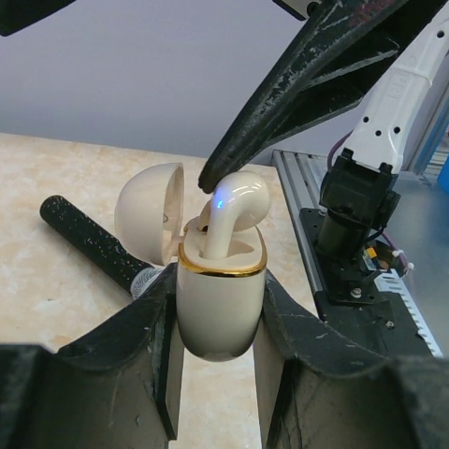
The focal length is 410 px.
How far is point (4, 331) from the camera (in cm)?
39.3
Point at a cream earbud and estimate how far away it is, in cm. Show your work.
Location: (236, 210)
Edge pixels: (206, 236), (262, 179)
Span in the image = √((262 - 206)² + (236 - 179)²) = 80 px
Physical span ≈ 2.1 cm
Distance from the camera = focal length · physical span / span in the image = 410 · 2.1 / 80 = 10.8 cm
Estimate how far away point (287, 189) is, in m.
0.705
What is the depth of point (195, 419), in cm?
35.3
